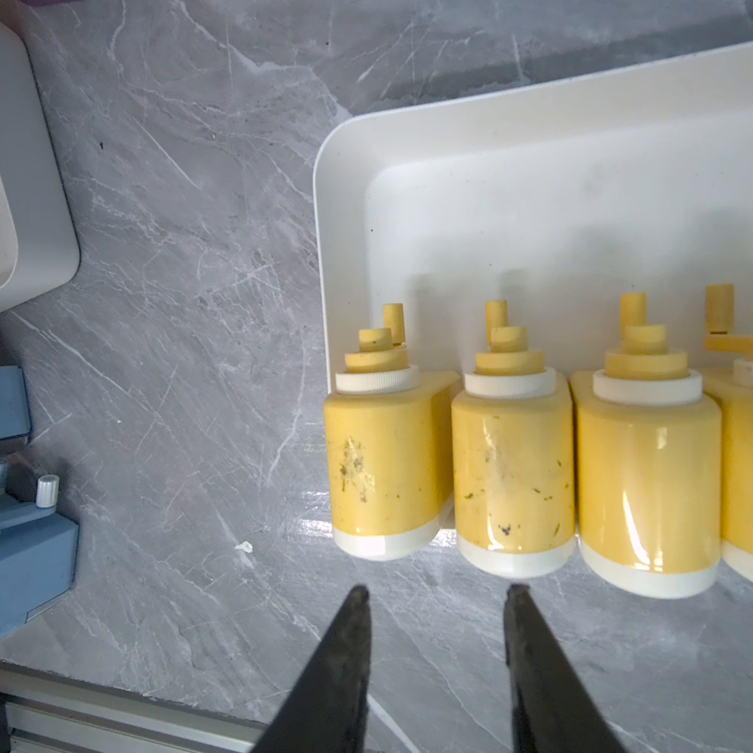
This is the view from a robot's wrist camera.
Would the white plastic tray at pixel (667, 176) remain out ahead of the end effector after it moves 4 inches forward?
Yes.
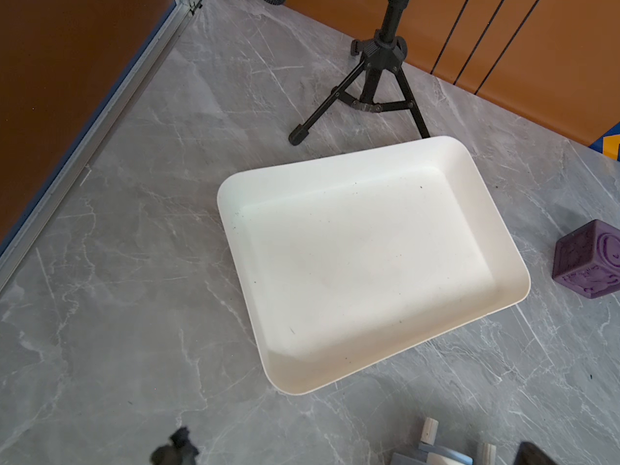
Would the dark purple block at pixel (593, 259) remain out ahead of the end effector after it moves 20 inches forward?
No.
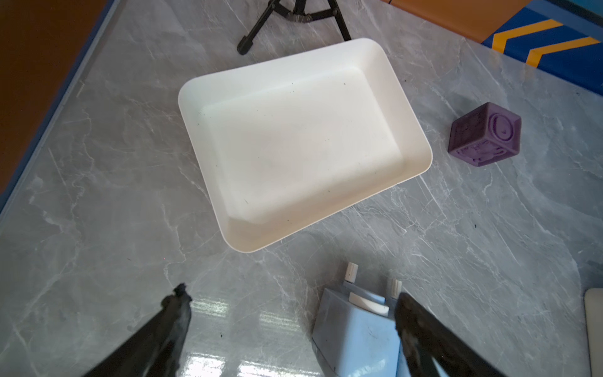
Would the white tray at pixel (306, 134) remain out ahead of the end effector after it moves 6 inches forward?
Yes.
